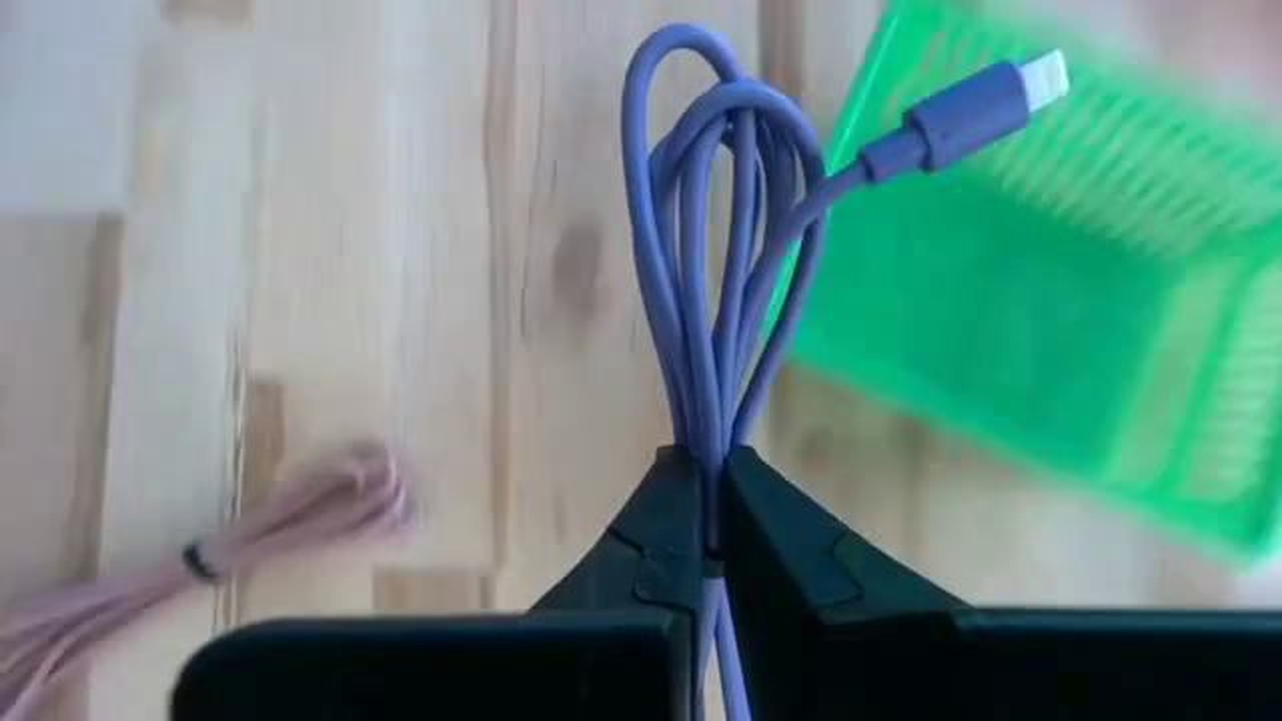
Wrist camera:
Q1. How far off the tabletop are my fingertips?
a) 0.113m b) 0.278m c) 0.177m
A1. a)

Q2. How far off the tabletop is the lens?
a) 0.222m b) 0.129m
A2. a)

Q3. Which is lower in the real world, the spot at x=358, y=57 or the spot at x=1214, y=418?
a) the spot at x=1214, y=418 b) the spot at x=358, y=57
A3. b)

